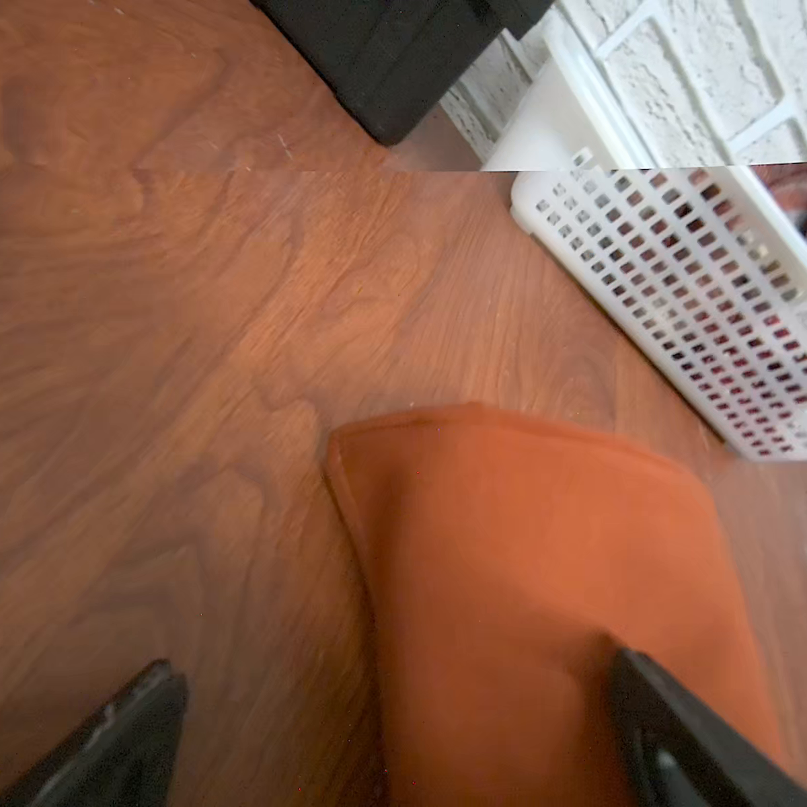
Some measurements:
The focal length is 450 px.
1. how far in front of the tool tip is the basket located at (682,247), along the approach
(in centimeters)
22.6
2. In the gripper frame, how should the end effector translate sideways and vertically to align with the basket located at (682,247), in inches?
6.7 to the right, 1.9 up
